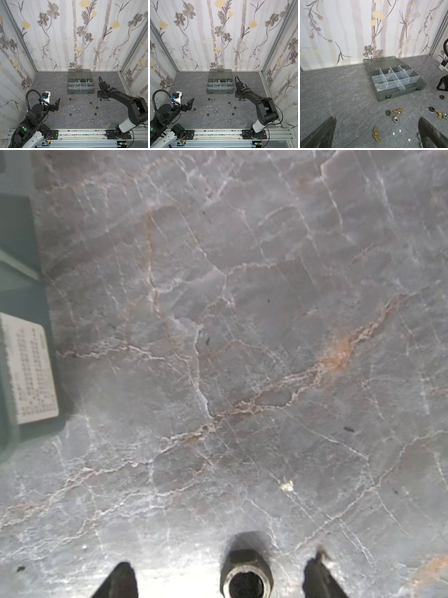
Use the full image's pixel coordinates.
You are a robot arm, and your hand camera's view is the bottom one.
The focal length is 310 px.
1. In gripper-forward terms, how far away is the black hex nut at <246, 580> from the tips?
3 cm
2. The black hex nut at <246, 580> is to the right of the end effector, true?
yes
